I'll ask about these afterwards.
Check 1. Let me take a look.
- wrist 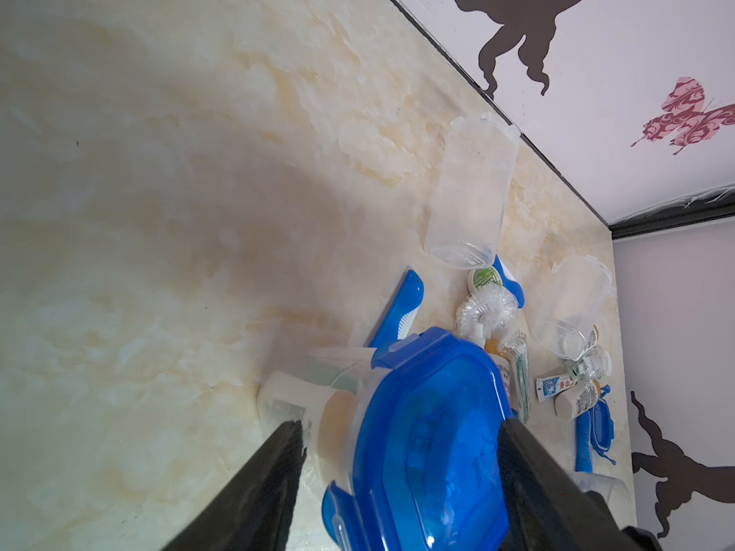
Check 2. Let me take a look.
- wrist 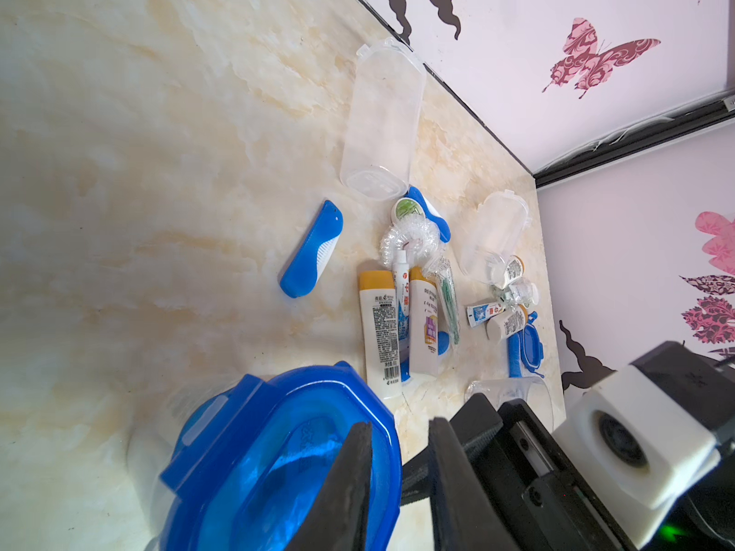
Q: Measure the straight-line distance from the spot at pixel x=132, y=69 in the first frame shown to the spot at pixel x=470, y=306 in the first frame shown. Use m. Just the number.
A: 0.327
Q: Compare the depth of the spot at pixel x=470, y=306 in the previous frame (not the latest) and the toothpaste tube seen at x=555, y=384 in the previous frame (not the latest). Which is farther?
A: toothpaste tube seen at x=555, y=384 in the previous frame (not the latest)
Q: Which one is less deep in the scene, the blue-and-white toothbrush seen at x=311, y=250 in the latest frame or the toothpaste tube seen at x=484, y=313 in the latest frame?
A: blue-and-white toothbrush
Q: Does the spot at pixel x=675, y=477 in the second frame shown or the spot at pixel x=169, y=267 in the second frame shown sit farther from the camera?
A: spot at pixel x=169, y=267 in the second frame shown
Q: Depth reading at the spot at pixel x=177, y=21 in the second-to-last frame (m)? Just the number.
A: 0.219
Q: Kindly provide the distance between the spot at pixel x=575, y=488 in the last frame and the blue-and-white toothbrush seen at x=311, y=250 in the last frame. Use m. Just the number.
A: 0.240
